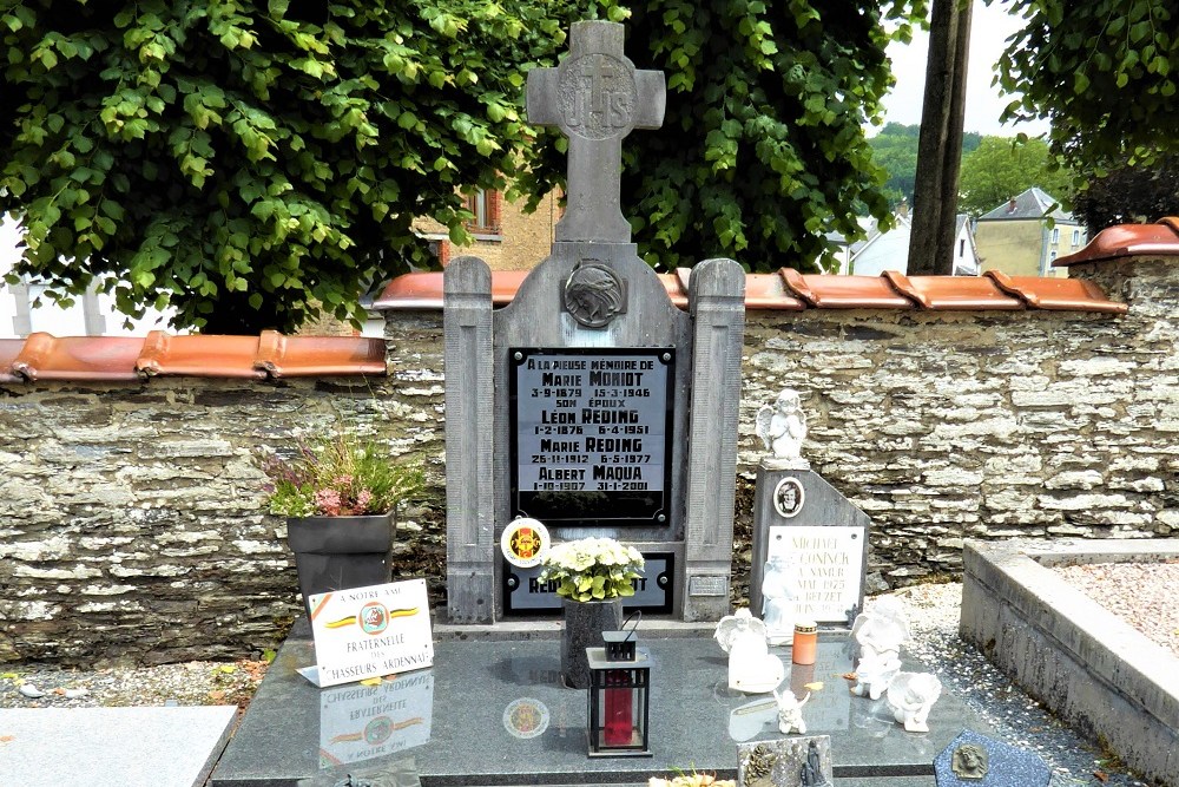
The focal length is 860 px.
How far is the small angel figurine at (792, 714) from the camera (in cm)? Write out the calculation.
Endpoints: (789, 689), (789, 734)
Actual size ≈ 17.3 cm
Size in the image = 734 - 689 = 45 px
Depth = focal length * actual size / size in the image = 860 * 17.3 / 45 = 330.6 cm
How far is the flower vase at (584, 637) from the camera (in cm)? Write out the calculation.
Endpoints: (590, 601), (586, 687)
Actual size ≈ 38.0 cm
Size in the image = sqrt((590 - 586)^2 + (687 - 601)^2) = 86 px
Depth = focal length * actual size / size in the image = 860 * 38.0 / 86 = 380.0 cm
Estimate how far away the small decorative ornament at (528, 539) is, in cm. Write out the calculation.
Endpoints: (525, 517), (525, 568)
Actual size ≈ 25.6 cm
Size in the image = 568 - 517 = 51 px
Depth = focal length * actual size / size in the image = 860 * 25.6 / 51 = 431.7 cm
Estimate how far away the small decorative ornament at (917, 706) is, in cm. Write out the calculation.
Endpoints: (914, 672), (914, 732)
Actual size ≈ 23.8 cm
Size in the image = 732 - 672 = 60 px
Depth = focal length * actual size / size in the image = 860 * 23.8 / 60 = 341.1 cm
